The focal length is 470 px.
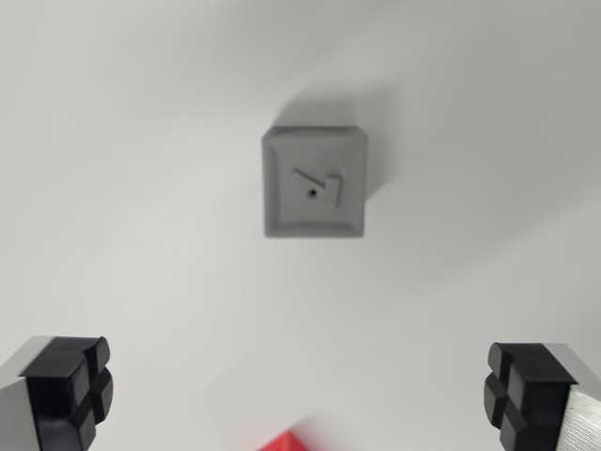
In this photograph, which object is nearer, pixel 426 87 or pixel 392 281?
pixel 426 87

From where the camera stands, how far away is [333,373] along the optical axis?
0.340 meters

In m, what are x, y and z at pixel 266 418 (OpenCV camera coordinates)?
(-0.031, 0.141, 0.353)

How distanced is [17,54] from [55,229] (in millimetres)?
108

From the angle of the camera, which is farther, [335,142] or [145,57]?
[145,57]

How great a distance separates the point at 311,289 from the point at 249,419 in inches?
4.50

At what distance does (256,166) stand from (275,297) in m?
0.090

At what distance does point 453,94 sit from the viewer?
0.926ft

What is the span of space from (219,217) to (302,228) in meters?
0.076

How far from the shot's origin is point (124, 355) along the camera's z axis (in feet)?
1.115

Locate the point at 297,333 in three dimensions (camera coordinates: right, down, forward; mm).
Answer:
(-7, 74, 331)

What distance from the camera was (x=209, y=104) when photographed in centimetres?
28.7

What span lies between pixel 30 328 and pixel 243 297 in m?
0.152

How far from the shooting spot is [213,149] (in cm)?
29.5

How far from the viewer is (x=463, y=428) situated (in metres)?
0.351

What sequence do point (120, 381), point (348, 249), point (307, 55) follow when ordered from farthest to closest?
point (120, 381) > point (348, 249) > point (307, 55)

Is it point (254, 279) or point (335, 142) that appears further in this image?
point (254, 279)

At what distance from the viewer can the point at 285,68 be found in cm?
28.0

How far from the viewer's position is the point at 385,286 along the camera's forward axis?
1.048ft

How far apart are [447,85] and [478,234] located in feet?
0.315

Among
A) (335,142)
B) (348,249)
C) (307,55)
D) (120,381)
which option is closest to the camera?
(335,142)

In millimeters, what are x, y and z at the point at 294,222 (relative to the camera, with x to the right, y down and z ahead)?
(-7, -3, 256)

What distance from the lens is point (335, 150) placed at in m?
0.245
